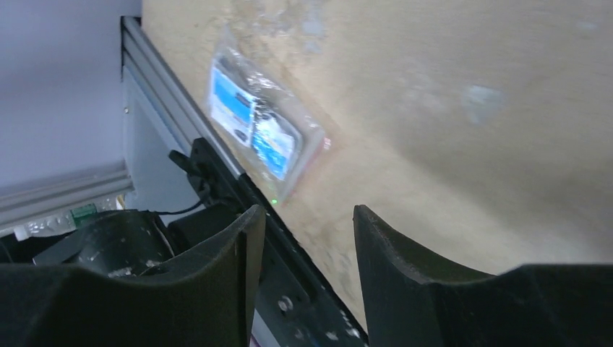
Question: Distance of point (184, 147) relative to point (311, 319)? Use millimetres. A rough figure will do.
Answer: Roughly 236 mm

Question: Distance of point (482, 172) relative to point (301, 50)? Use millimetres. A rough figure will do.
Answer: Roughly 130 mm

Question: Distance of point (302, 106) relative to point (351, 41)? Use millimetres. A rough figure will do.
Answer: Roughly 57 mm

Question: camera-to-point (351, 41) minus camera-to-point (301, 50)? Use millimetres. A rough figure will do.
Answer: Roughly -27 mm

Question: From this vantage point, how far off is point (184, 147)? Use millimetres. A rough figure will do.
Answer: Roughly 366 mm

